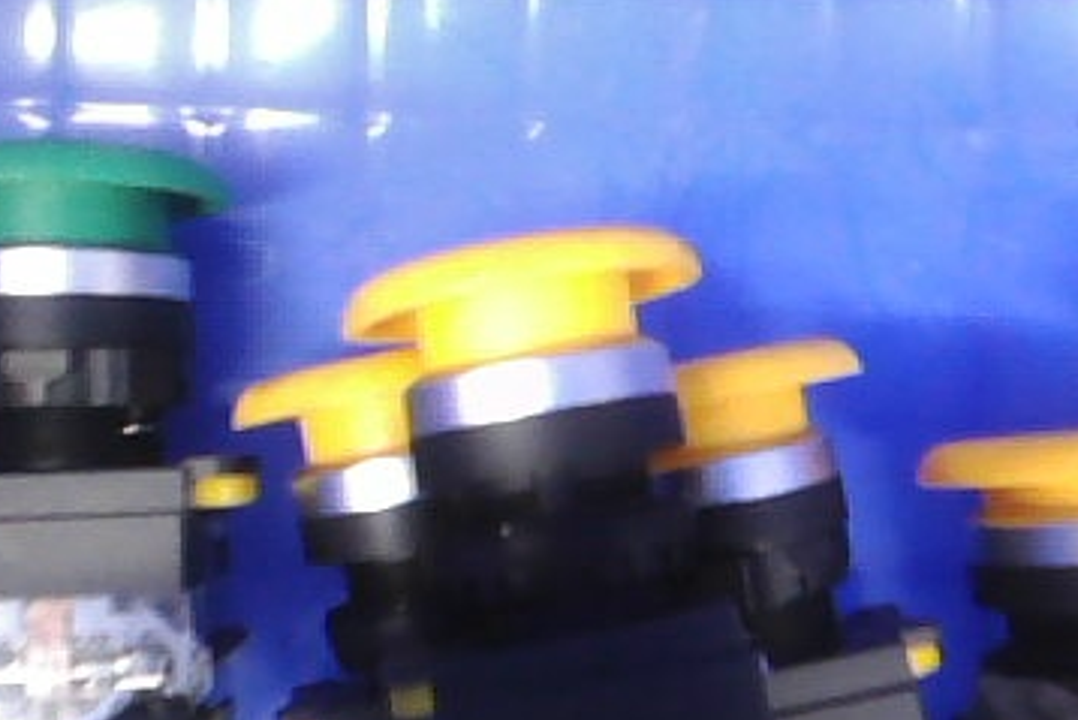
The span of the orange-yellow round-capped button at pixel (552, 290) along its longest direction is 4 centimeters.
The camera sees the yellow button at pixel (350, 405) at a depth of 17 centimeters.
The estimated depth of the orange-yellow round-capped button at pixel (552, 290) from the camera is 15 centimeters.
